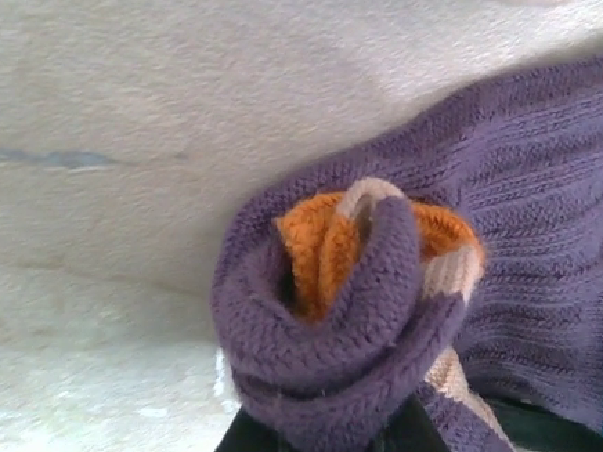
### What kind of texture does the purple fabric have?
It has a knitted texture, with ribbed lines running along part of it.

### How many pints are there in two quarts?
Four pints

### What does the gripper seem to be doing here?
It seems to be grasping or handling a bunched-up knitted item.

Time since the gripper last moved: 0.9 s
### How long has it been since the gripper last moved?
It has been 0.9 seconds since the gripper last moved.

### what is distance of the spot at (346,295) to the camera
[centimeters] Roughly is fine.
7

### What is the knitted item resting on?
A pale, textured fabric-like surface

